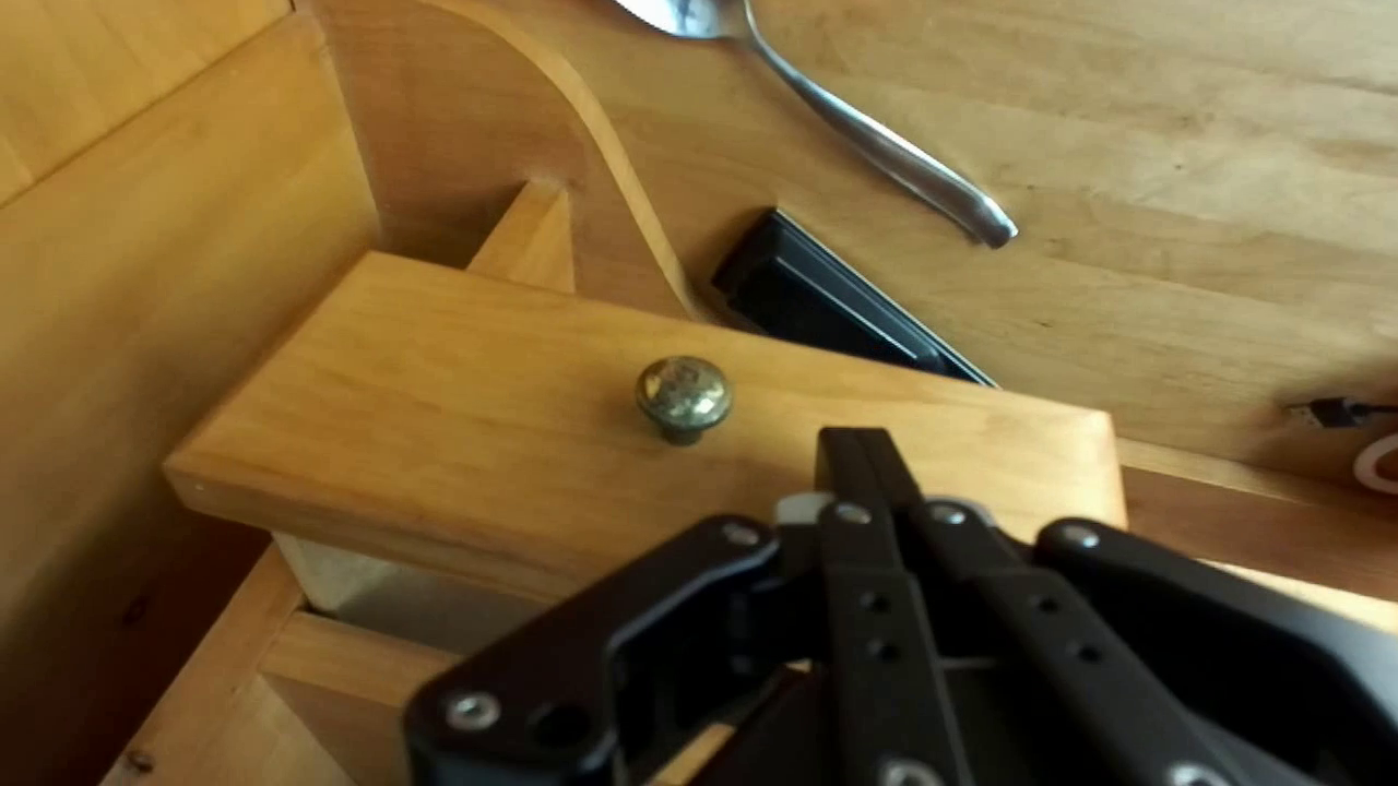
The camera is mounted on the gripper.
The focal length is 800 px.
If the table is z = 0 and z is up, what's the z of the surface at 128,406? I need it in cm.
16.8
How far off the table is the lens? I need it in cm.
30.9
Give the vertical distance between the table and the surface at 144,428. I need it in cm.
16.8
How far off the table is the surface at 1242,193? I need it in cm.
0.0
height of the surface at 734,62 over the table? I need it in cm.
0.0
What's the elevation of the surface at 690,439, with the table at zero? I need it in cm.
19.8
